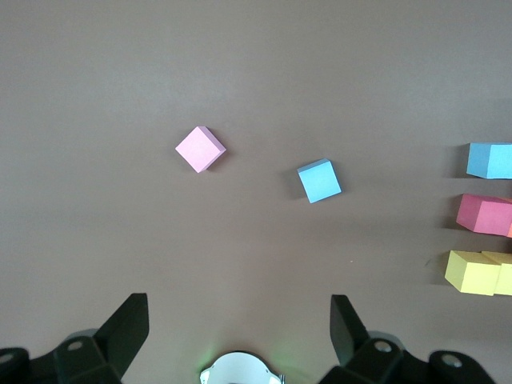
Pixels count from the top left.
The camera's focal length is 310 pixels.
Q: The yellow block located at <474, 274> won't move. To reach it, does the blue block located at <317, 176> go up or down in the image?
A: down
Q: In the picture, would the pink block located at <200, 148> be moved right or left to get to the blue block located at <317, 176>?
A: right
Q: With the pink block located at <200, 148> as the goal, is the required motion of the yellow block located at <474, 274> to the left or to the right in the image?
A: left
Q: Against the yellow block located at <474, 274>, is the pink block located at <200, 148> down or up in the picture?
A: up
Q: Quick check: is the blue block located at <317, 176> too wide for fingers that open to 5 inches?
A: No.
